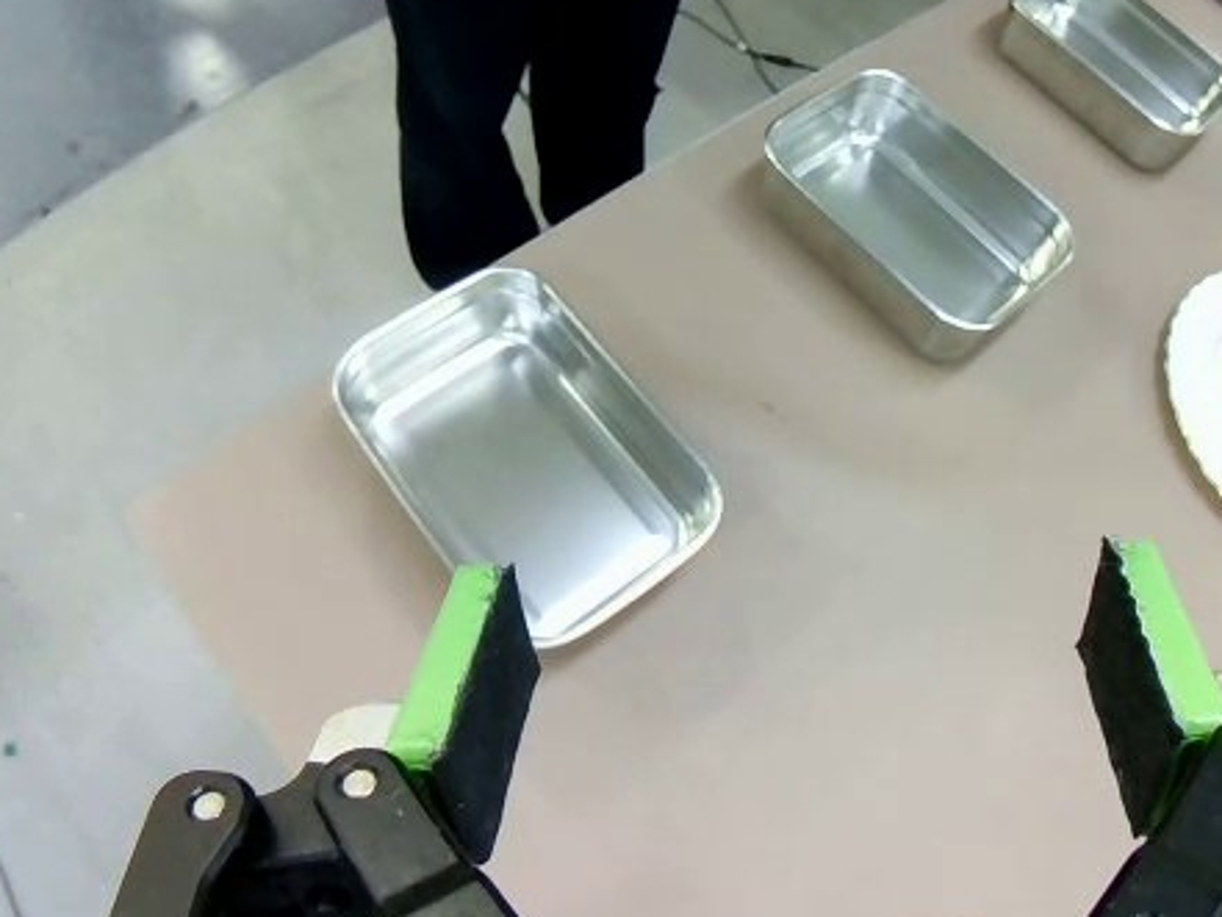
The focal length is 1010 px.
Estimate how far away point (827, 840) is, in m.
0.443
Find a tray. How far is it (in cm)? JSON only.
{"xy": [494, 416], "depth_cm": 52.5}
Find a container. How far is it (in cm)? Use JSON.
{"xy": [1148, 51], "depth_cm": 76.6}
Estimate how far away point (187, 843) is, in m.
0.084
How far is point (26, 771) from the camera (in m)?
1.065
